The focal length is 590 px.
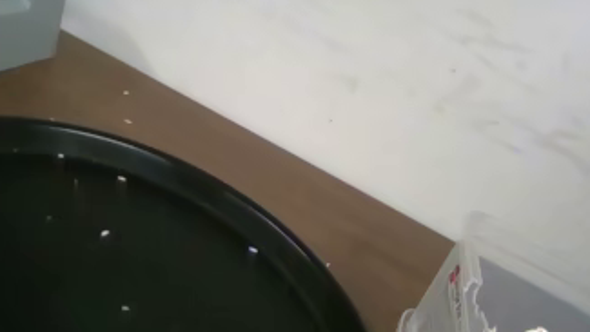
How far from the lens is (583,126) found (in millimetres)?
586

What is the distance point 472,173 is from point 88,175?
38.5cm

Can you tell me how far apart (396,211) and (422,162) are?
5.9 centimetres

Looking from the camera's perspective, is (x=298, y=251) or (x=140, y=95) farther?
(x=140, y=95)

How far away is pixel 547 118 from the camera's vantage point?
59.1 centimetres

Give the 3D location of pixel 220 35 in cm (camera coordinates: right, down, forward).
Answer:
(-8.2, -14.2, 63.6)

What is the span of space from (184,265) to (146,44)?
349 mm

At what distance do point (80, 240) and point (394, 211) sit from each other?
366mm

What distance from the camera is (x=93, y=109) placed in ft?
1.754

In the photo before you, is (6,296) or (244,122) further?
(244,122)

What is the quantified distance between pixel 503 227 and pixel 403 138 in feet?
0.446

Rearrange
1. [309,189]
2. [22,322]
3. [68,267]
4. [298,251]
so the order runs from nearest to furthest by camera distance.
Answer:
[22,322], [68,267], [298,251], [309,189]

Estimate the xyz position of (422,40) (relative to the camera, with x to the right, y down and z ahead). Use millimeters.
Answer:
(121, -122, 593)

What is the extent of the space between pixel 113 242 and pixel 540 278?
30.4cm

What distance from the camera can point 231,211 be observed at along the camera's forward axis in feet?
1.530

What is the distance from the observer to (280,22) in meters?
0.618

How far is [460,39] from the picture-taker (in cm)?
58.5

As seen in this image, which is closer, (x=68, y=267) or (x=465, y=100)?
(x=68, y=267)

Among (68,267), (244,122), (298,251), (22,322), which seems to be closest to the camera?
(22,322)

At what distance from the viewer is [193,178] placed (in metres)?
0.472

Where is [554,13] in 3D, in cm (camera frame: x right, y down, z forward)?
(23.1, -13.8, 56.1)

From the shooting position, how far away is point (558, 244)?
2.061 feet

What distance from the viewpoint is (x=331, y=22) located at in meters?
0.606
